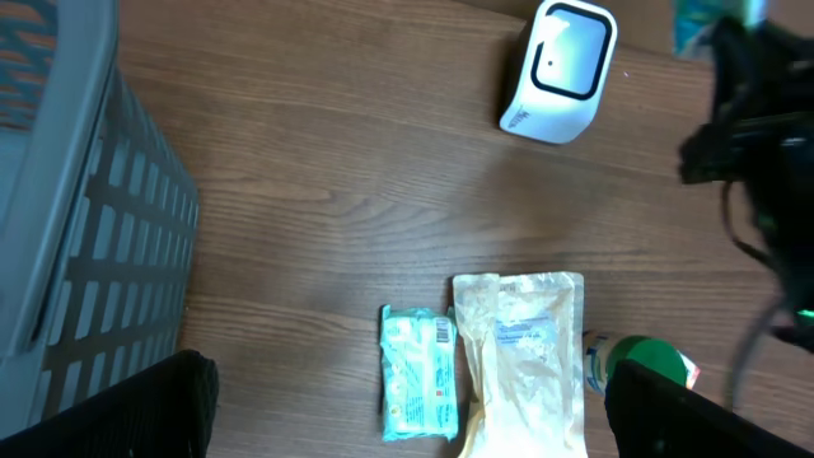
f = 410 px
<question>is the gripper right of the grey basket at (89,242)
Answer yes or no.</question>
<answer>Yes</answer>
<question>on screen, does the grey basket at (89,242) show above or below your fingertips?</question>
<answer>Above</answer>
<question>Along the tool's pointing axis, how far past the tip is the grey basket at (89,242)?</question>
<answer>3.5 in</answer>
